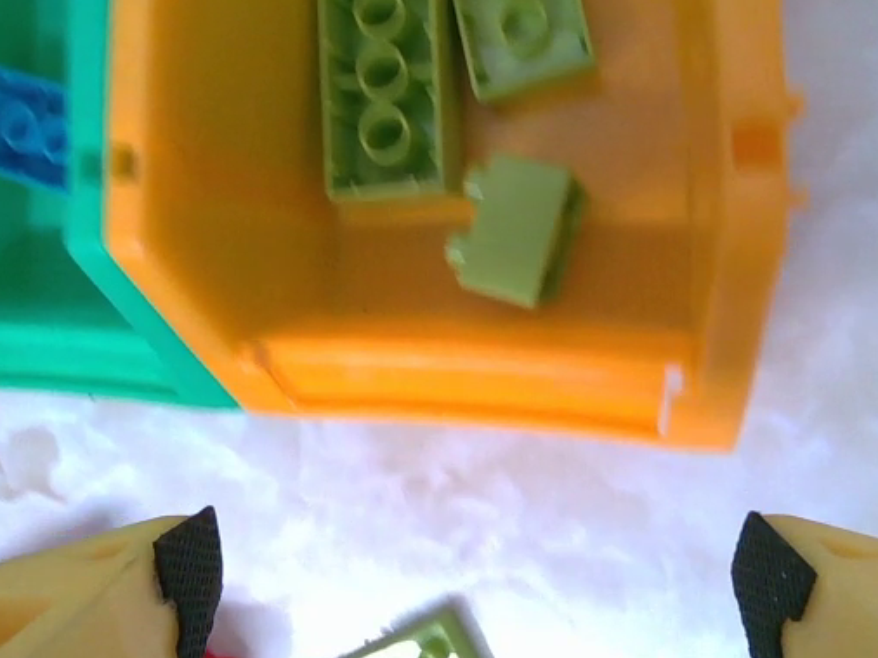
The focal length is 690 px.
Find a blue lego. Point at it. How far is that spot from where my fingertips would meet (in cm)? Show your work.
Where the fingertips would meet: at (475, 550), depth ≈ 9.3 cm
Blue lego: at (21, 138), depth ≈ 21.0 cm
Ahead = object depth - fingertip depth = 21.0 - 9.3 = 11.7 cm
Right of the fingertips ≈ -14.0 cm
Down from the fingertips ≈ -8.3 cm
Straight-line distance = sqrt(ahead^2 + right^2 + down^2) = sqrt(11.7^2 + (-14.0)^2 + (-8.3)^2) = 20.0 cm
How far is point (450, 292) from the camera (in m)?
0.192
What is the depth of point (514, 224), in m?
0.155
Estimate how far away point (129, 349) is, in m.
0.174
